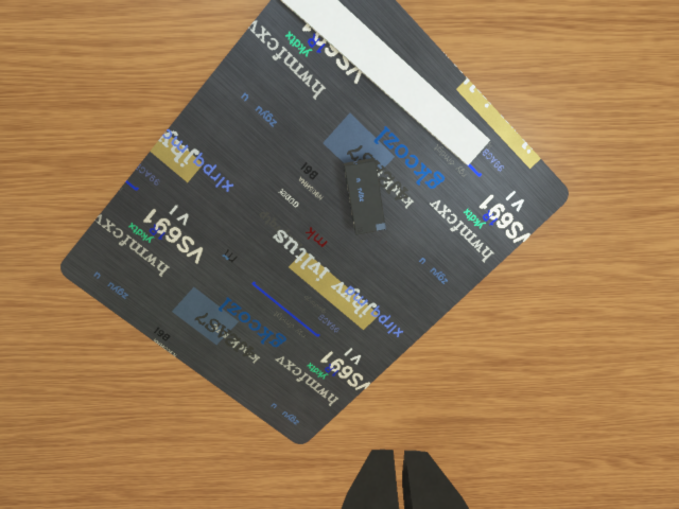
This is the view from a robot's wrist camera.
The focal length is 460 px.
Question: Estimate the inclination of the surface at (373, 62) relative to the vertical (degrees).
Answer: Around 90°.

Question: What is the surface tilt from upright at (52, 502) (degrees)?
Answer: Around 90°.

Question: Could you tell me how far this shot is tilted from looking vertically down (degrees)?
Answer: Around 18°.

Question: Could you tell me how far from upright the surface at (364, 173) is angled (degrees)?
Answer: Around 90°.

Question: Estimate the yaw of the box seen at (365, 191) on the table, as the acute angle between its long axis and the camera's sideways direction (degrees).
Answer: Around 80°.

